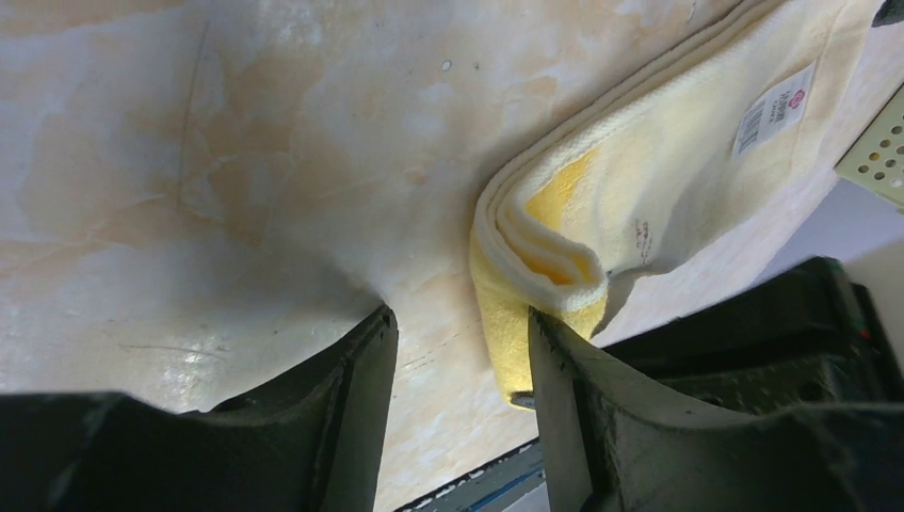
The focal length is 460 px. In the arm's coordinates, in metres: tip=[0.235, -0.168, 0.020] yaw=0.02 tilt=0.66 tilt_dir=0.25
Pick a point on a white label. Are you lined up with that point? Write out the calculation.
White label: at (773, 114)
Where the gripper would land, going straight down: (432, 288)
Offset right in the picture ≈ 0.177 m
Offset up in the picture ≈ 0.022 m
Picture right, in the arm's axes = (cos(yaw), sin(yaw)) = (cos(0.02), sin(0.02)) = (1.000, 0.020)
Picture up, in the arm's axes = (-sin(yaw), cos(yaw)) = (-0.020, 1.000)
Move = offset right · picture right + offset up · picture up = 0.177 · (1.000, 0.020) + 0.022 · (-0.020, 1.000) = (0.177, 0.026) m
Target = tip + move = (0.235, -0.168) + (0.177, 0.026) = (0.412, -0.142) m
Distance to move = √(0.177² + 0.026²) = 0.179 m
Lined up (within 0.02 m)? 0.179 ≥ 0.02, so no
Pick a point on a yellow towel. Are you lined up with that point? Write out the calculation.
Yellow towel: at (654, 171)
Where the gripper would land, going straight down: (432, 288)
Offset right in the picture ≈ 0.095 m
Offset up in the picture ≈ 0.019 m
Picture right, in the arm's axes = (cos(yaw), sin(yaw)) = (cos(0.02), sin(0.02)) = (1.000, 0.020)
Picture up, in the arm's axes = (-sin(yaw), cos(yaw)) = (-0.020, 1.000)
Move = offset right · picture right + offset up · picture up = 0.095 · (1.000, 0.020) + 0.019 · (-0.020, 1.000) = (0.095, 0.021) m
Target = tip + move = (0.235, -0.168) + (0.095, 0.021) = (0.330, -0.147) m
Distance to move = √(0.095² + 0.021²) = 0.097 m
Lined up (within 0.02 m)? 0.097 ≥ 0.02, so no
